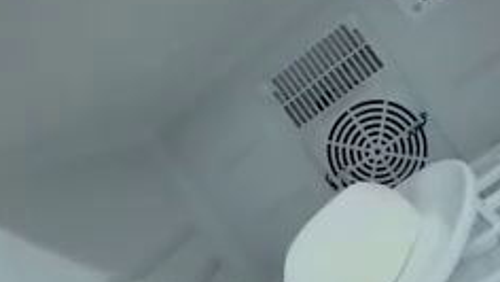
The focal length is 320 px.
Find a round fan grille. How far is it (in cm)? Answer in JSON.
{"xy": [378, 141], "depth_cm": 25.2}
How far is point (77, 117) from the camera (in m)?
0.17
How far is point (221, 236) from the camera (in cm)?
30.0
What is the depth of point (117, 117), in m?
0.21
